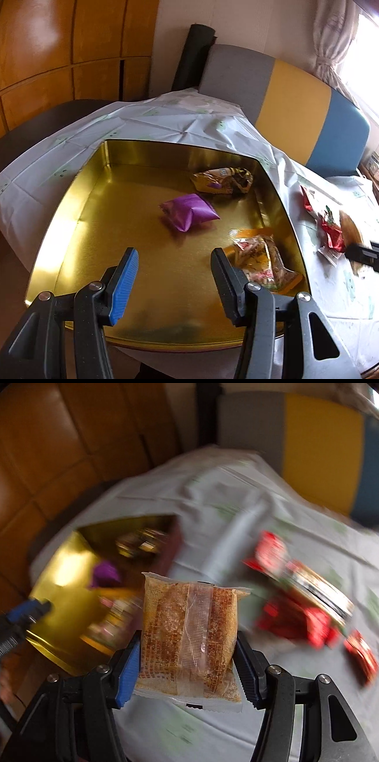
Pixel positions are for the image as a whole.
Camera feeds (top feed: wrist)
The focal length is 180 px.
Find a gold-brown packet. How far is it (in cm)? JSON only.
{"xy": [223, 179], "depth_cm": 25.3}
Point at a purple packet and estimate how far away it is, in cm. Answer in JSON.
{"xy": [188, 211], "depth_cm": 21.0}
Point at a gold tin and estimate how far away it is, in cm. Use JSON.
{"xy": [108, 222], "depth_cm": 22.4}
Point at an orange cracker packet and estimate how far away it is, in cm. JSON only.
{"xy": [261, 261], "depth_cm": 16.8}
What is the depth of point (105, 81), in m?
0.808
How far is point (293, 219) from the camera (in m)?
0.275
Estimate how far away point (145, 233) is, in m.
0.221
